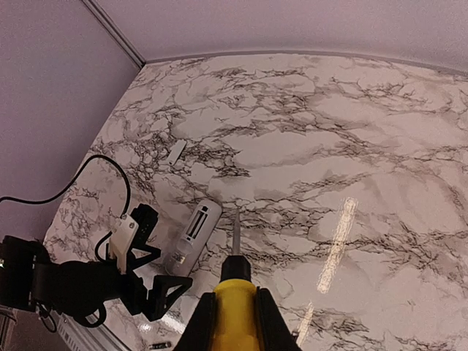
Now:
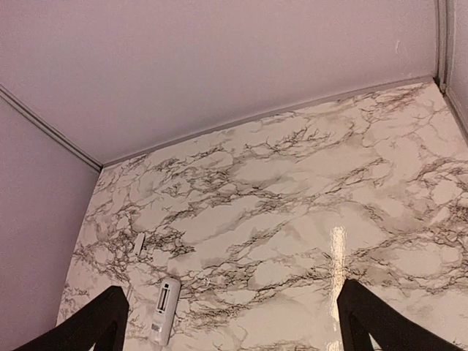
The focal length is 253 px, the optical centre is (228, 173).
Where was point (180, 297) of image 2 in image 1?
[218, 227]
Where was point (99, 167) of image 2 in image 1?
[142, 62]
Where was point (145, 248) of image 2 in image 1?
[183, 159]
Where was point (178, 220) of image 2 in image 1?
[233, 135]
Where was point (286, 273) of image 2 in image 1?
[356, 231]
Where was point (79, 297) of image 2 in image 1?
[85, 199]
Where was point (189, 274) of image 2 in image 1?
[235, 202]
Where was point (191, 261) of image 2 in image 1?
[242, 187]
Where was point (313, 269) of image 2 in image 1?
[386, 236]
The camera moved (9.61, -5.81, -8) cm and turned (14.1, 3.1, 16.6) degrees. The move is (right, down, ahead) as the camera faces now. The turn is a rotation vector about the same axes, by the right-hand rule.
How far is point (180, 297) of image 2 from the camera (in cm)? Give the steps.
In image 1: (218, 227)
Lens distortion: too large to triangulate
Depth by eye ≈ 45.6 cm
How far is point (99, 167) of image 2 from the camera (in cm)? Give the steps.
In image 1: (142, 62)
Lens distortion: too large to triangulate
Depth by eye ≈ 97.5 cm
